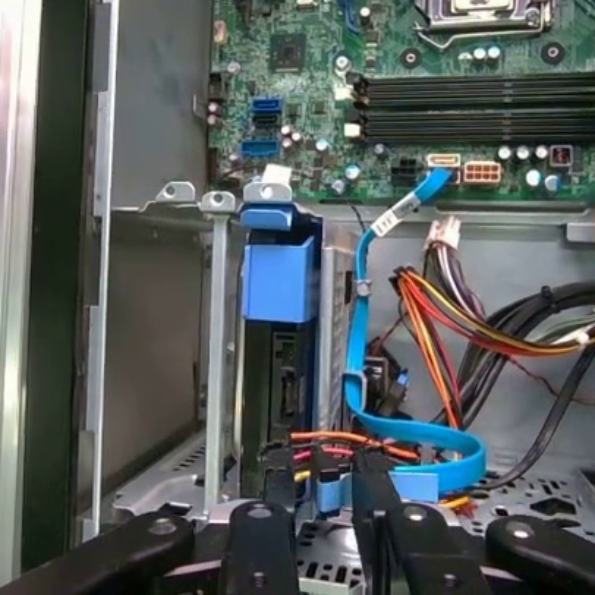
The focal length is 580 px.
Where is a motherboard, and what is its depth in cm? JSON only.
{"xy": [402, 34], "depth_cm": 33.3}
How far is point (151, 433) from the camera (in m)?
0.292
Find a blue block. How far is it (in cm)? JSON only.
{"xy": [282, 276], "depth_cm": 20.2}
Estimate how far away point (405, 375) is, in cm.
33.1
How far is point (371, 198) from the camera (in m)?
0.336
